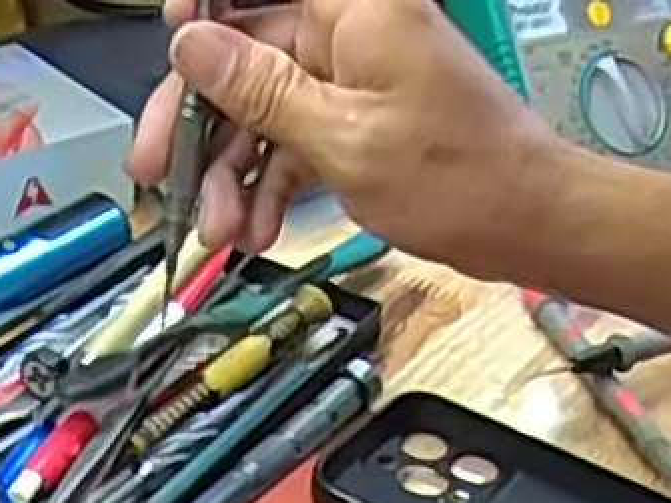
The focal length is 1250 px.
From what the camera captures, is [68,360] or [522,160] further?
[68,360]

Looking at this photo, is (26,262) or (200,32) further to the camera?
(26,262)

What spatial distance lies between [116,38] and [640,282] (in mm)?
374

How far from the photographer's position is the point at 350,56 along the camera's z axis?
1.144 ft

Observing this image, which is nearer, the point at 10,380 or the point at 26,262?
the point at 10,380

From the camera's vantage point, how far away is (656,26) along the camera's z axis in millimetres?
539

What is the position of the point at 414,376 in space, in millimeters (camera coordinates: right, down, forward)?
(29, 47, 466)

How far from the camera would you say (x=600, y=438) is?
43.9 cm

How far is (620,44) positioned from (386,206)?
0.734 feet

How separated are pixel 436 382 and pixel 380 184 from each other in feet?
0.460

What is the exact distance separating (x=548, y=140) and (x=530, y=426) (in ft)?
0.441

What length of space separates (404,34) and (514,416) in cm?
16.7

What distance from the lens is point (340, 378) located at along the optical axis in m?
0.434

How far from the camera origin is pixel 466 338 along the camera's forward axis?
19.20 inches

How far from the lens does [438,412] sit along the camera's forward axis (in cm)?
42.7

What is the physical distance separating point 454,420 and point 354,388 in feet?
0.118

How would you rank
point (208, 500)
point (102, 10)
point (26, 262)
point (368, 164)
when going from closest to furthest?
point (368, 164), point (208, 500), point (26, 262), point (102, 10)

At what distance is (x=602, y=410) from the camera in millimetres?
447

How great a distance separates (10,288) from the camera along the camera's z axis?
459 mm

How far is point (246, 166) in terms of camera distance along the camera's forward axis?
382 mm

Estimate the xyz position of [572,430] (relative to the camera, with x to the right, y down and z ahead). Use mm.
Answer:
(85, 64, 446)

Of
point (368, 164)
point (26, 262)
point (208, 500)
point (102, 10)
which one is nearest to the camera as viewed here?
point (368, 164)

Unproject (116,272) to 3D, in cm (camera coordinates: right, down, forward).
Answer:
(-8.6, 0.8, 48.7)
